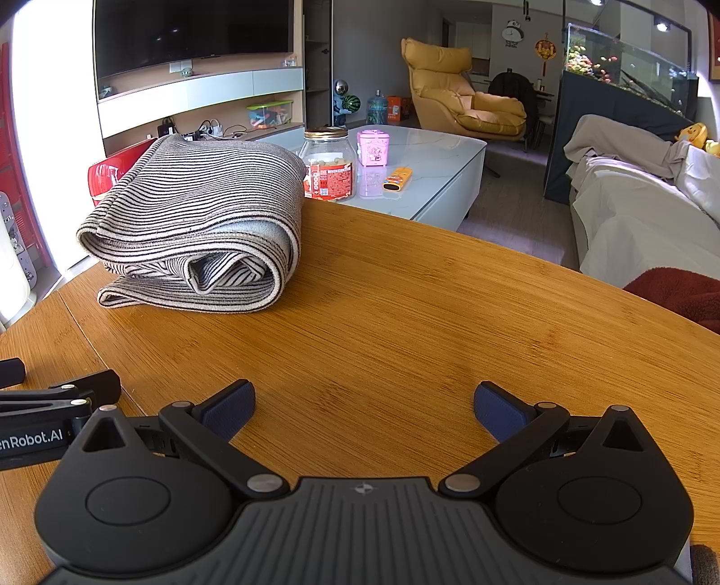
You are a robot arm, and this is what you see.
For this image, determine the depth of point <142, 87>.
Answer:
Approx. 50.1 in
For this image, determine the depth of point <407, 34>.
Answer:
Approx. 140.4 in
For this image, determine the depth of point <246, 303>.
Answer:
Approx. 7.9 in
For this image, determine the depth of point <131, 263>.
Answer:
Approx. 7.0 in
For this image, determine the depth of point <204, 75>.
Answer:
Approx. 62.1 in
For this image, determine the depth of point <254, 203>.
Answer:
Approx. 7.7 in
